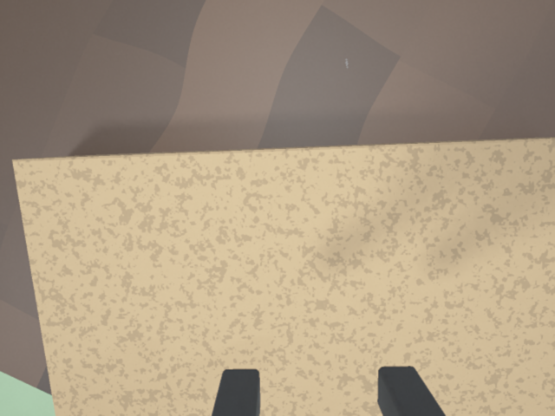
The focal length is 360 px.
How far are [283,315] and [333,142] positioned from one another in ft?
0.27

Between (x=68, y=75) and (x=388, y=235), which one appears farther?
(x=68, y=75)

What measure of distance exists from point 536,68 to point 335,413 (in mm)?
176

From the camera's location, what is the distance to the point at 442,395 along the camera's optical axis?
0.500 ft

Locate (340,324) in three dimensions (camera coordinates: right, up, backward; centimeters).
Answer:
(2.6, -4.8, -14.8)

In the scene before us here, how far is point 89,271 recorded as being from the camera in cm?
14.8

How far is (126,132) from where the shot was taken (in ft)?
0.57

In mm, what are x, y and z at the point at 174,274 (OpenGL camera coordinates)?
(-42, -27, -147)

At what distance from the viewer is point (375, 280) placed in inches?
5.68

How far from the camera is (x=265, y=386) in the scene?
0.15 m

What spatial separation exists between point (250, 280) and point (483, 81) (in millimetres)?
136

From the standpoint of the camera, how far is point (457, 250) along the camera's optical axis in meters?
0.14

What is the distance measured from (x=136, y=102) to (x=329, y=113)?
9.0 centimetres

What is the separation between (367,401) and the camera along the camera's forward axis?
0.15 metres

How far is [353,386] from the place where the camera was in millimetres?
153

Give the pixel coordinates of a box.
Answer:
[296,276]

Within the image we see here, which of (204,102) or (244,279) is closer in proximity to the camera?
(244,279)
